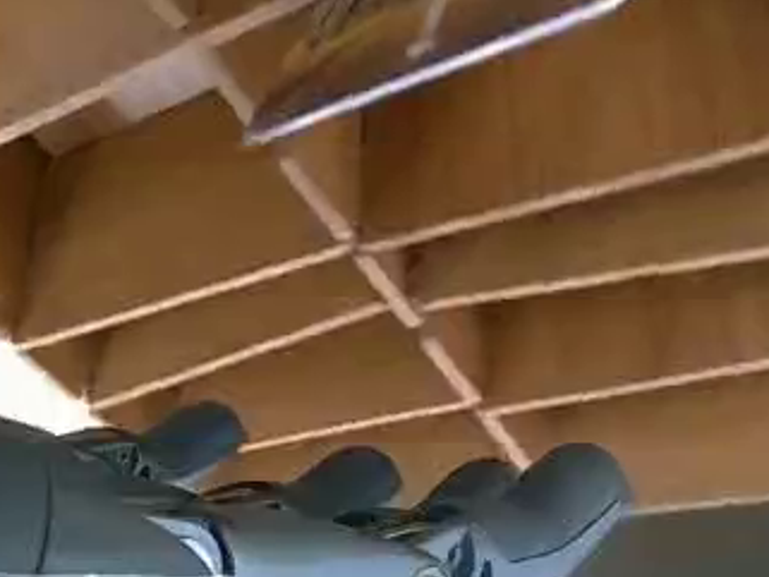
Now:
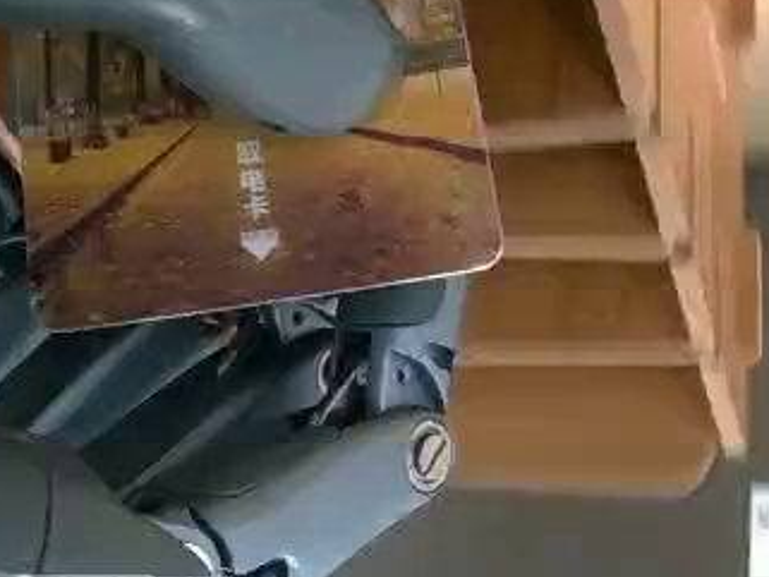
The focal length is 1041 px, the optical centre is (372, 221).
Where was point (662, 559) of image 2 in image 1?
out of view
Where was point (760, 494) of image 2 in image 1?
out of view
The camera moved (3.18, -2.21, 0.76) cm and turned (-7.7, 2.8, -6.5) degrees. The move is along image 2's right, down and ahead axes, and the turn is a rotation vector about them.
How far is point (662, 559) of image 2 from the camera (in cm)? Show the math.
Match in image 1: out of view, so can't triangulate
Depth by eye ≈ 31.1 cm
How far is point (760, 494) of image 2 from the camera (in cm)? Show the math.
Match in image 1: out of view, so can't triangulate
Depth by eye ≈ 30.8 cm
